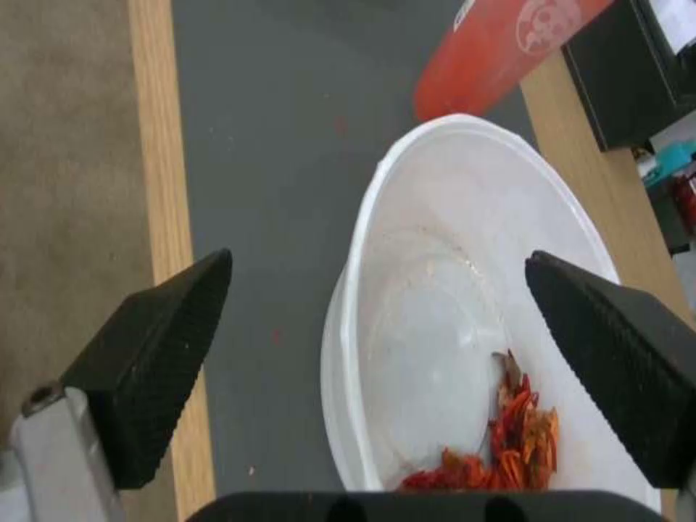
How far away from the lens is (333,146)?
11.53 inches

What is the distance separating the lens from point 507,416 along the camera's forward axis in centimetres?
28.2

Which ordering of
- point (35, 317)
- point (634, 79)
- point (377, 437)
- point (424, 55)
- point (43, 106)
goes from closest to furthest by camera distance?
point (377, 437)
point (424, 55)
point (634, 79)
point (35, 317)
point (43, 106)

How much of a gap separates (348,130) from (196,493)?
0.750 feet

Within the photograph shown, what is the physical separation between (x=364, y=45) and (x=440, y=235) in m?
0.158

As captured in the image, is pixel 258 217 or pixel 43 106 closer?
pixel 258 217

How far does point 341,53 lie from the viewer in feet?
1.060

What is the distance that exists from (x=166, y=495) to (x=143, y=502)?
0.046m

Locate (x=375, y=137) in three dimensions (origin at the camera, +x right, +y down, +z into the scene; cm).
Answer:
(2.3, -8.4, 31.6)

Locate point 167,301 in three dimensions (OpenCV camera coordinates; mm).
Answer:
(-46, 8, 88)

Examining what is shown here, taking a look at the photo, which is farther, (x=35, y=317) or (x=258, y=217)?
(x=35, y=317)

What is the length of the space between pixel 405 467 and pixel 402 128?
0.222 metres

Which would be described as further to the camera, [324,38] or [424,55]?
[424,55]

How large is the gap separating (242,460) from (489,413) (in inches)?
7.84

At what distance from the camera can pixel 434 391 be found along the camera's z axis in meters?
0.276

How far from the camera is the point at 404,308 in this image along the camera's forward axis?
0.283 metres

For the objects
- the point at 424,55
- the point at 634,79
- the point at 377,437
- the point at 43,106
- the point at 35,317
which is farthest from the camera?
the point at 43,106

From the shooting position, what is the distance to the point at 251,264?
238 mm

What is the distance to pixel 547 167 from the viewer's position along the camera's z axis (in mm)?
256

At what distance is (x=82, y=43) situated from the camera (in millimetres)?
989

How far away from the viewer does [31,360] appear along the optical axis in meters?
0.780

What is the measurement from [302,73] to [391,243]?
132mm

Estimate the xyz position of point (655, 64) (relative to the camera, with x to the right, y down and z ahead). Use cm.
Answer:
(39.2, -19.0, 44.8)
